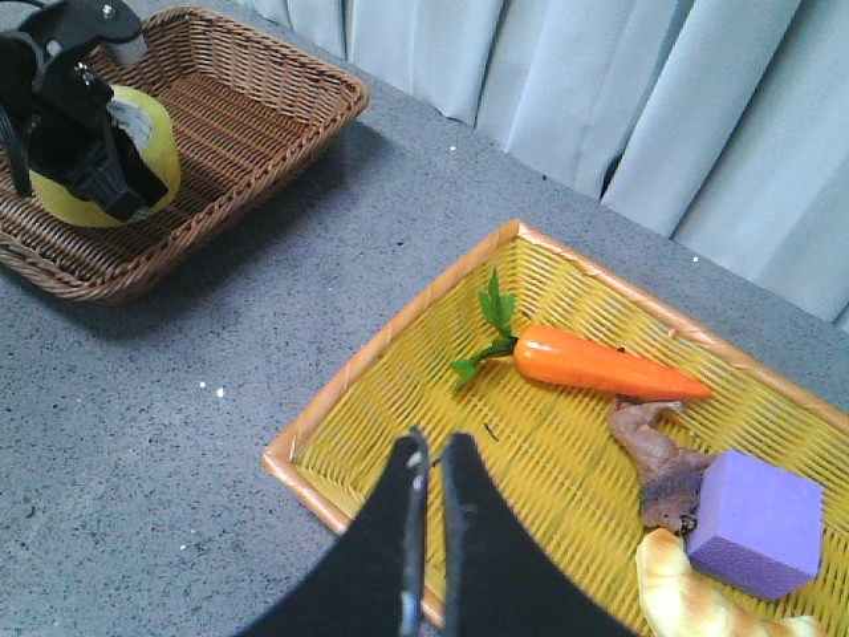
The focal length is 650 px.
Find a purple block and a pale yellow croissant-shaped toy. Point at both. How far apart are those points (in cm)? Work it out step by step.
Purple block: pixel (756, 540), depth: about 37.9 cm
Pale yellow croissant-shaped toy: pixel (682, 607), depth: about 37.2 cm
Difference in the image plane: about 5.8 cm
Depth difference = 37.9 - 37.2 = 0.7 cm
Straight-line distance = sqrt(difference in the image plane^2 + depth difference^2) = sqrt(5.8^2 + 0.7^2) = 5.8 cm
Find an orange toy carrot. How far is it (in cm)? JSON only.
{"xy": [549, 354], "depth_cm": 47.0}
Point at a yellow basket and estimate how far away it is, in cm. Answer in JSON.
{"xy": [555, 463], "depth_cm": 45.7}
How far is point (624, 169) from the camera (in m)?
0.620
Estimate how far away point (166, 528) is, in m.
0.399
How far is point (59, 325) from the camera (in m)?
0.479
